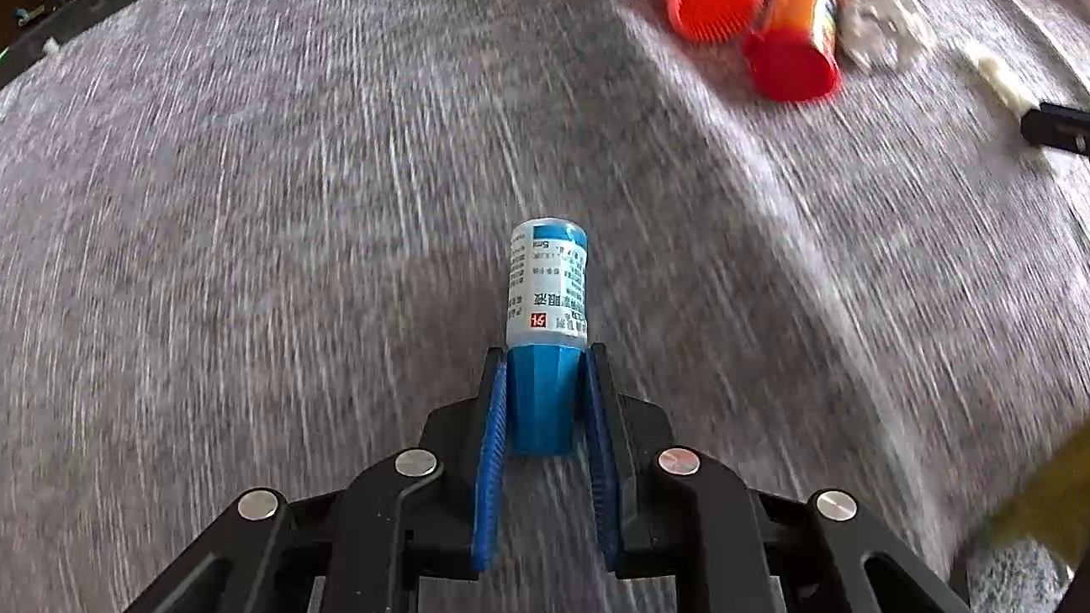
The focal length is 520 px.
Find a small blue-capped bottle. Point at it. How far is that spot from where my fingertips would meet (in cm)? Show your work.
Where the fingertips would meet: pixel (547, 371), depth ~ 13.1 cm
Small blue-capped bottle: pixel (546, 298), depth ~ 11.7 cm
Ahead = object depth - fingertip depth = 11.7 - 13.1 = -1.4 cm
Right of the fingertips ~ 0.0 cm
Down from the fingertips ~ -2.1 cm
Distance = sqrt(ahead**2 + right**2 + down**2) = sqrt((-1.4)**2 + 0.0**2 + (-2.1)**2) = 2.5 cm
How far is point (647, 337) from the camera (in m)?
0.128
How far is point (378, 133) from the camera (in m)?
0.167
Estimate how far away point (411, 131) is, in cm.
16.6
